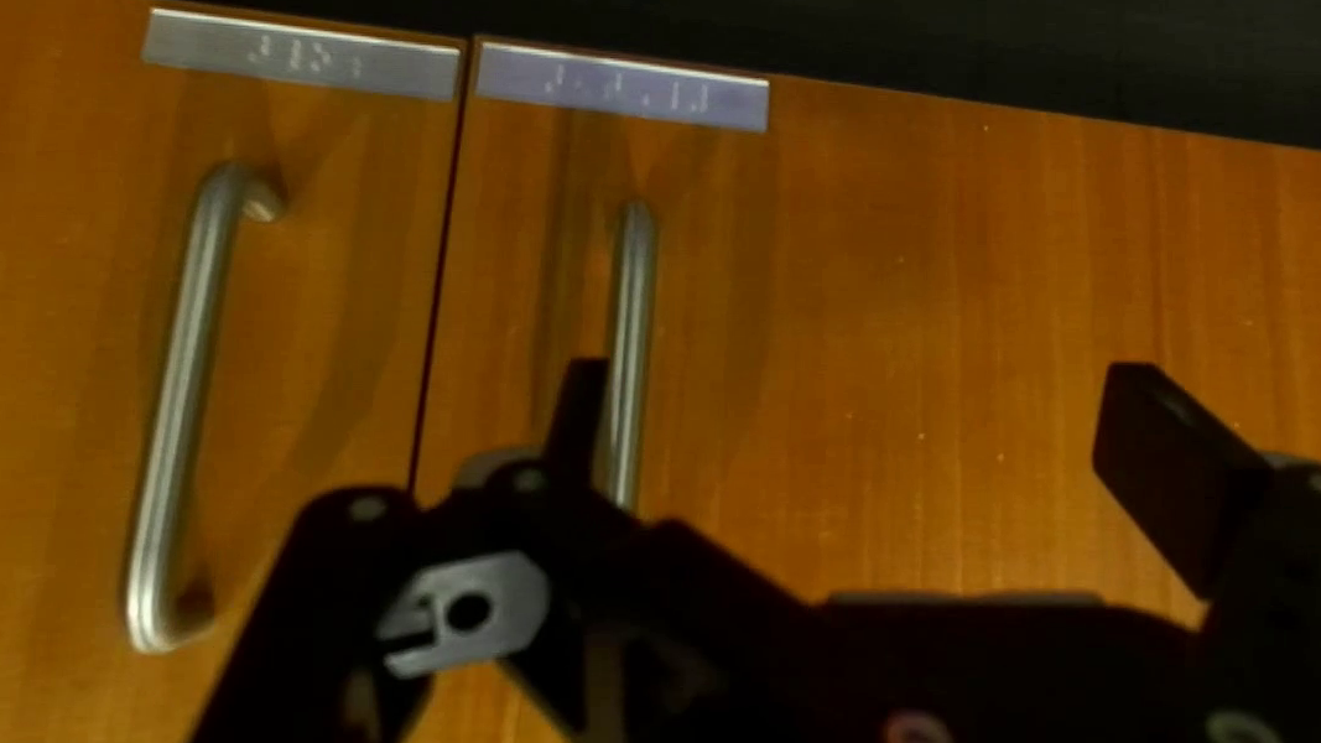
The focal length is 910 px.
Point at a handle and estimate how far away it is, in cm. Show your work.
Location: (170, 621)
Opposite edges: (156, 653), (244, 166)
Apparent span = √((244 - 156)² + (653 - 166)²) = 495 px
Physical span ≈ 10.0 cm
Distance = focal length · physical span / apparent span = 910 · 10.0 / 495 = 18.4 cm
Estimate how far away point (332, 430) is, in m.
0.212
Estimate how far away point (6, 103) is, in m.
0.218
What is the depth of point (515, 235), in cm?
22.6
